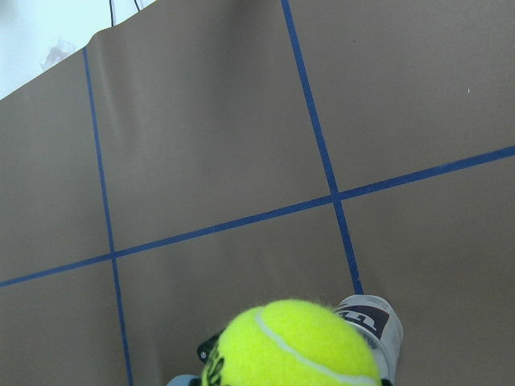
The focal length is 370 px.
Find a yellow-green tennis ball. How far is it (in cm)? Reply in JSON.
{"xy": [285, 342], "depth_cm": 13.9}
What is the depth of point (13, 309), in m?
0.764
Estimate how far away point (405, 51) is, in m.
0.440
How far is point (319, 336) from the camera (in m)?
0.139
